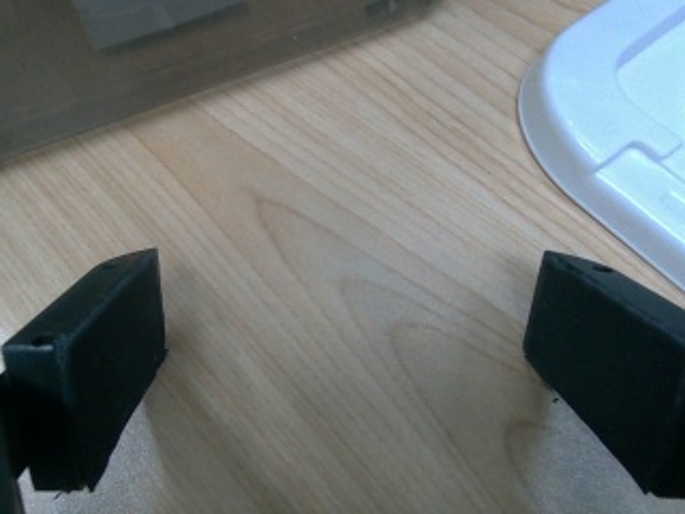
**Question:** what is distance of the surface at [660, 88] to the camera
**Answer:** 0.135 m

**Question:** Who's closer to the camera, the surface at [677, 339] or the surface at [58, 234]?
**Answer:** the surface at [677, 339]

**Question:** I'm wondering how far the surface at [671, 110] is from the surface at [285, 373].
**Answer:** 0.123 m

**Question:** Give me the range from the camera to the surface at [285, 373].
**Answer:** 0.098 m

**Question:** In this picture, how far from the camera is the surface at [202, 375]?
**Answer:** 0.096 m

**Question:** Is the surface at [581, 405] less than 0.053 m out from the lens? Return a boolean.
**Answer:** false

